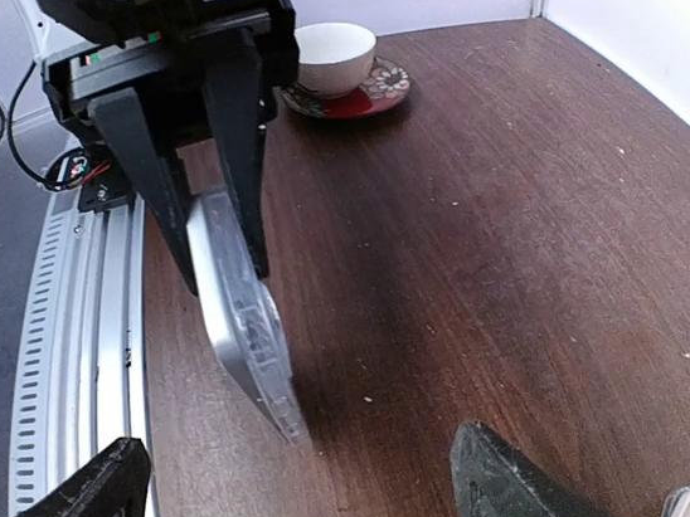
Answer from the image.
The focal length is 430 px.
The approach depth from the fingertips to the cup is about 408mm.
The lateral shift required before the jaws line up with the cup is 46mm to the right.
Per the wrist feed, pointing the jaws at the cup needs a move up.
